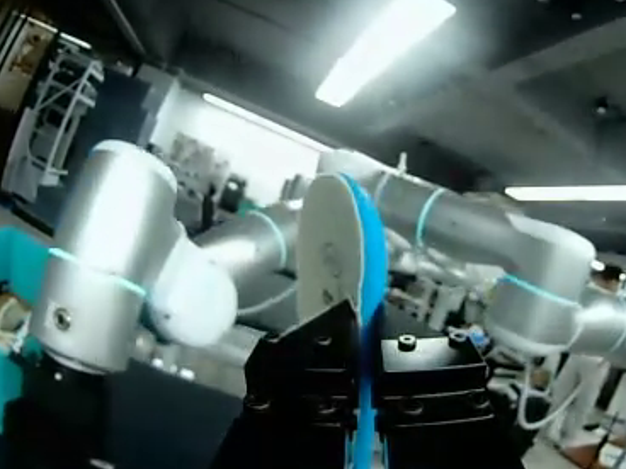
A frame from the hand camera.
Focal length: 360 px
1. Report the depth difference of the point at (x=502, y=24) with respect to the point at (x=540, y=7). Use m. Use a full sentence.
With the point at (x=540, y=7) set to zero depth, the point at (x=502, y=24) sits at 0.31 metres.
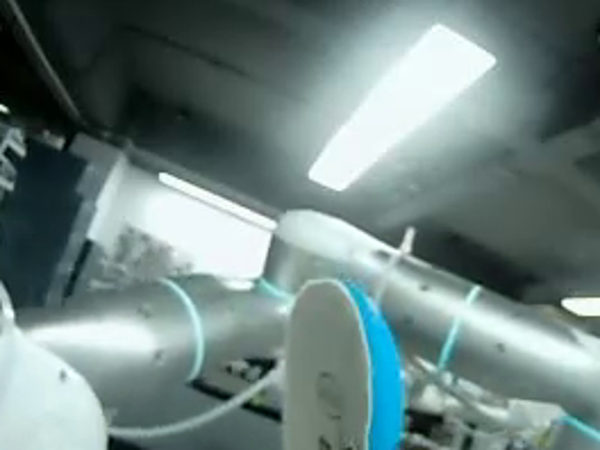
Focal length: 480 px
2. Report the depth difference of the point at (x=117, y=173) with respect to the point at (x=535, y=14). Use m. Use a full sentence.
With the point at (x=535, y=14) set to zero depth, the point at (x=117, y=173) sits at 2.63 metres.
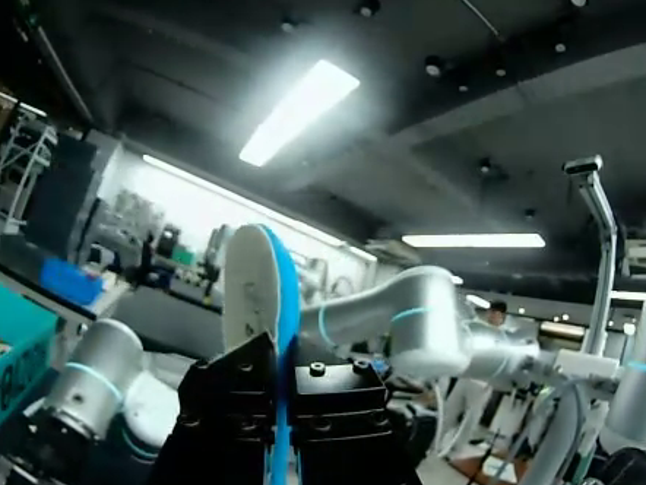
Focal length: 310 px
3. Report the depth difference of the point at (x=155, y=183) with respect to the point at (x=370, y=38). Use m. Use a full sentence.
With the point at (x=370, y=38) set to zero depth, the point at (x=155, y=183) sits at 2.17 metres.
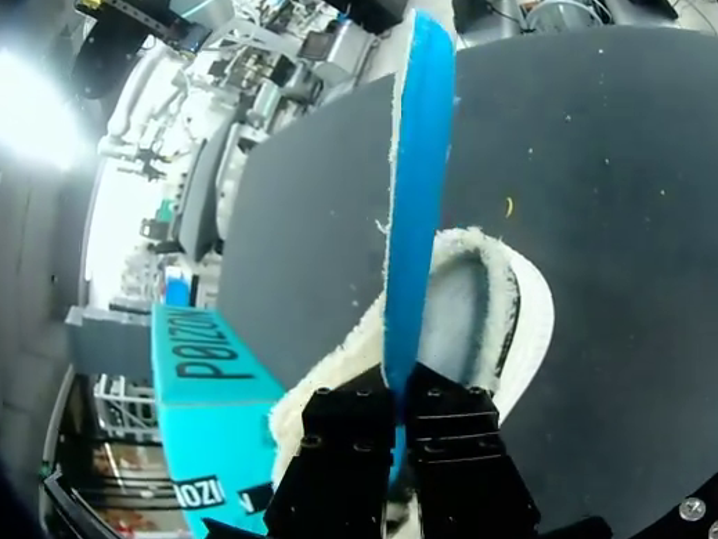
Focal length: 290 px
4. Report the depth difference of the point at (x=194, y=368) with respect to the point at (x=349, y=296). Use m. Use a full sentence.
With the point at (x=349, y=296) set to zero depth, the point at (x=194, y=368) sits at 0.05 metres.
